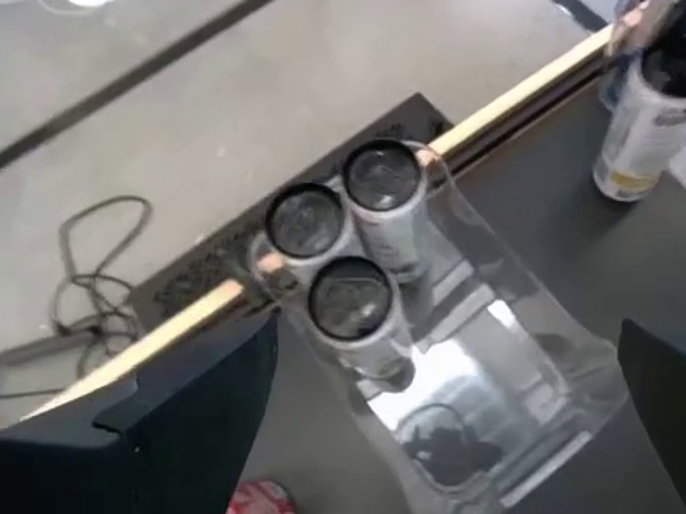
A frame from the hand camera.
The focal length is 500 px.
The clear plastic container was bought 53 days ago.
how far between the surface at x=138, y=269 and the silver can located at x=645, y=120
(in millimeters) No need to be exact. Number only.
1432
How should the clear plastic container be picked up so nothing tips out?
Keep it level and lift gently.
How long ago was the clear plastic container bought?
53 days ago
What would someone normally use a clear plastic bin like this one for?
It is normally used for storing and organizing small items.
Is it the case that the surface at x=189, y=163 is closer to the camera than the silver can located at x=645, y=120?
nope
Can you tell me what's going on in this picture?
A gripper is reaching over a dark table where three silver cylinders with dark tops stand in a clear plastic container, with a cable lying on the floor behind.
